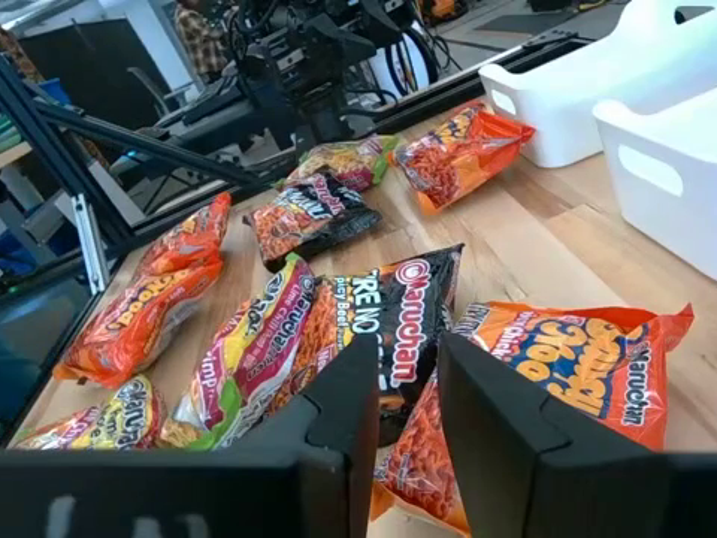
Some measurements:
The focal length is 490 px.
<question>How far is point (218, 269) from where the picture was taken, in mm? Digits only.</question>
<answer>516</answer>
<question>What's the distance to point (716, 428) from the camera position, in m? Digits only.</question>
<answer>0.198</answer>
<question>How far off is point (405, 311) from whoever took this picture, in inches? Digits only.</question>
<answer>11.6</answer>
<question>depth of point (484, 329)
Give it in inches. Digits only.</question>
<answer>10.1</answer>
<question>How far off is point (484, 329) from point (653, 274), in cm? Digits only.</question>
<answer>11.2</answer>
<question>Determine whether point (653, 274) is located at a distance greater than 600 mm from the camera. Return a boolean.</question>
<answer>false</answer>
